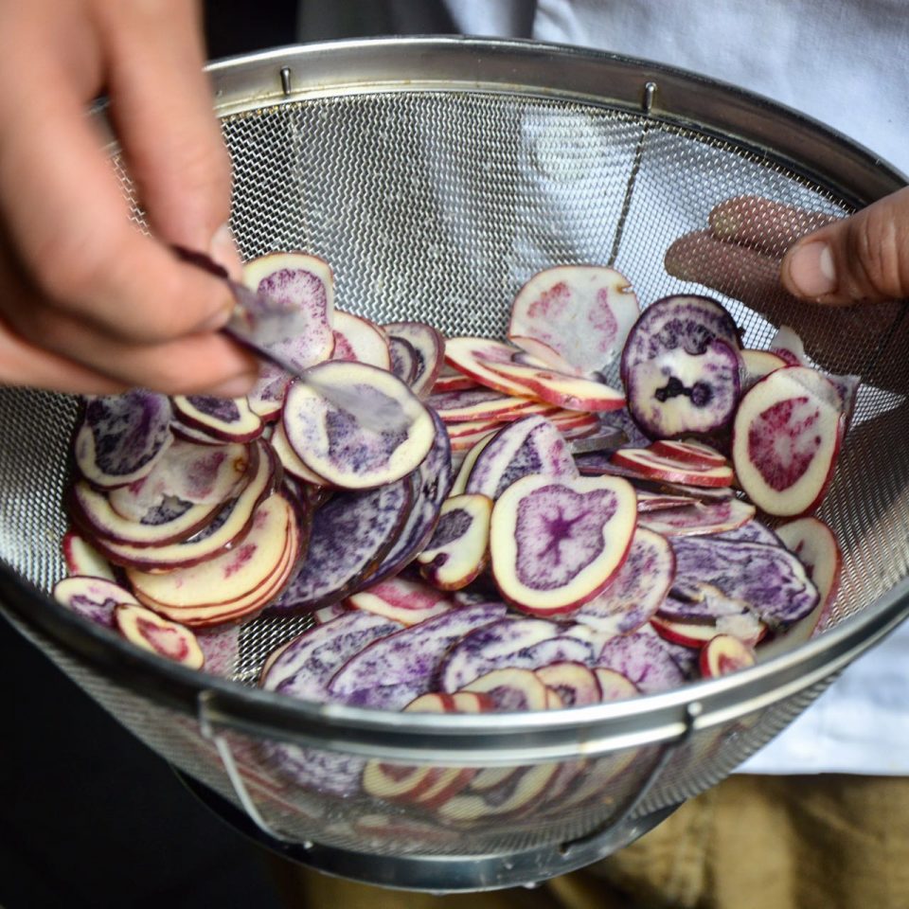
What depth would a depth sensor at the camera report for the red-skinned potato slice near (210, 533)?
Roughly 403 millimeters.
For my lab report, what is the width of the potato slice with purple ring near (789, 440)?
Roughly 30 millimeters.
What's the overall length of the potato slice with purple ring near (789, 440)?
Roughly 42 millimeters.
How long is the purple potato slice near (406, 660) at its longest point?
Roughly 48 millimeters.
